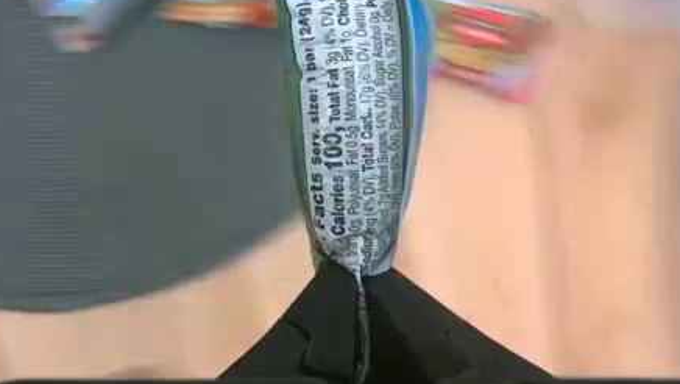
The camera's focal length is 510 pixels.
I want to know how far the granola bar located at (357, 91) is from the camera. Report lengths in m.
0.097m
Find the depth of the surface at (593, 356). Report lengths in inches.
11.5in
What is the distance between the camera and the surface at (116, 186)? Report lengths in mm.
242mm
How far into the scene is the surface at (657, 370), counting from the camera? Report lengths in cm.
30.0cm
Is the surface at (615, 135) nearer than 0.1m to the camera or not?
no
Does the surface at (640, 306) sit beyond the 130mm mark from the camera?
yes
